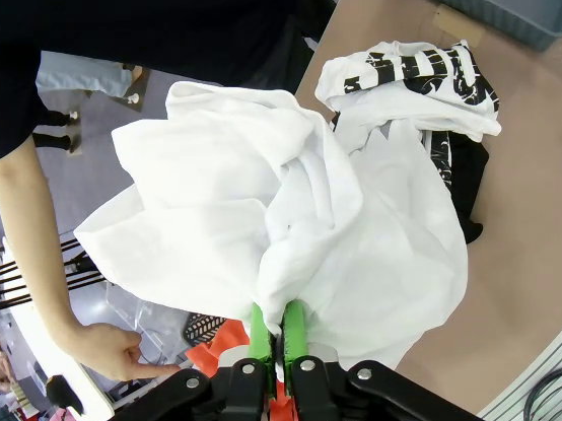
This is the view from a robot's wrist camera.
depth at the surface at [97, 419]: 55.3 inches
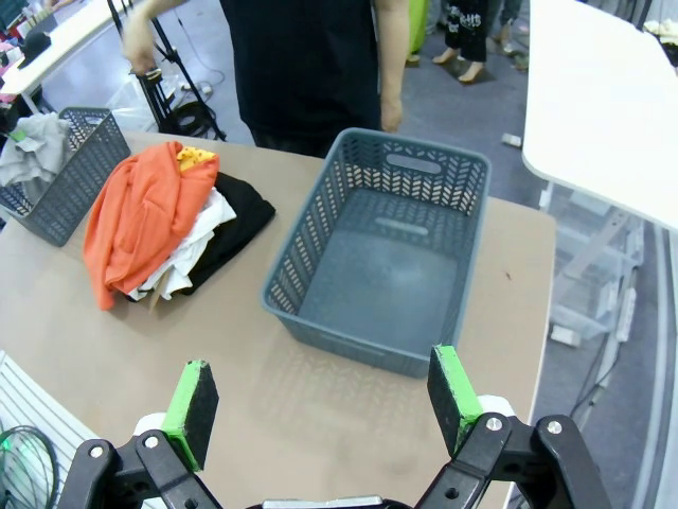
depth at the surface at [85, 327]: 22.3 inches
